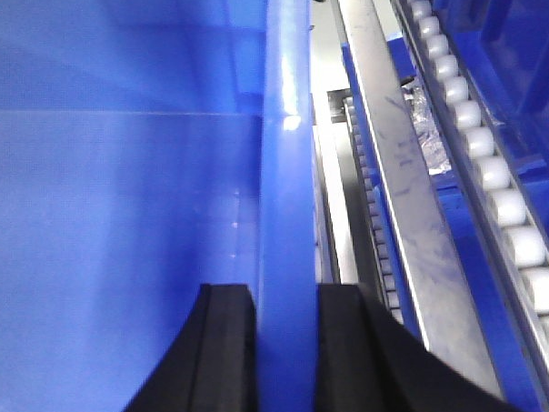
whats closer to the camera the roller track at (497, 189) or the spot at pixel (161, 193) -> The spot at pixel (161, 193) is nearer.
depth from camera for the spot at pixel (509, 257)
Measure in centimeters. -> Looks like 34.1 cm.
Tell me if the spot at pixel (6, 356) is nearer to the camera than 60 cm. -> Yes.
